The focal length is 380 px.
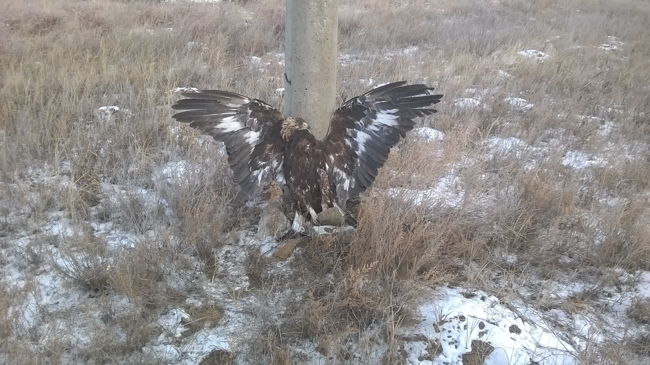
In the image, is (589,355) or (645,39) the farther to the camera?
(645,39)

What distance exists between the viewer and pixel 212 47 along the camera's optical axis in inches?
282

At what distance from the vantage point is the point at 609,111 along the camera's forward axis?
19.0 feet

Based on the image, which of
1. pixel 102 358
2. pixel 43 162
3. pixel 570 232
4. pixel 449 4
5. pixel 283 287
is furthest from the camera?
pixel 449 4

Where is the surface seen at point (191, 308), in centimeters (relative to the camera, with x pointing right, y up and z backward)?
(-87, -82, -251)

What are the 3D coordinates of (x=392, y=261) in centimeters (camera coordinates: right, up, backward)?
(48, -57, -276)

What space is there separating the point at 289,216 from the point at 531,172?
2.51 meters

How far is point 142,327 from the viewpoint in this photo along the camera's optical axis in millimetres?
2279

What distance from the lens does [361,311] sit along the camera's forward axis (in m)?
2.50

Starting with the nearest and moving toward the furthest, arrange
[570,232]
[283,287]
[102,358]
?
[102,358] < [283,287] < [570,232]

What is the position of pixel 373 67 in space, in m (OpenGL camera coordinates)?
(0.84, 2.00, -6.68)

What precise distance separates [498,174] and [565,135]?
171 cm

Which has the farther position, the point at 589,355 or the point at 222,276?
the point at 222,276

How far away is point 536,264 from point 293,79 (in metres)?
2.43

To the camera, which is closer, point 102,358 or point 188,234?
point 102,358

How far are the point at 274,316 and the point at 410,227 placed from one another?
4.47 ft

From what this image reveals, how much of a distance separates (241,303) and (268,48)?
6403 millimetres

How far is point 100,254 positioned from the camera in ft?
9.30

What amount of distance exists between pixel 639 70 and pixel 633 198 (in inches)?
210

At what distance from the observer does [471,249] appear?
9.73ft

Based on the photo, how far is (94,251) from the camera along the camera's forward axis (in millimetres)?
2783

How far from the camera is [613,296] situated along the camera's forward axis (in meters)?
2.74

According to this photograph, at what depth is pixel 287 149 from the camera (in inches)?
122
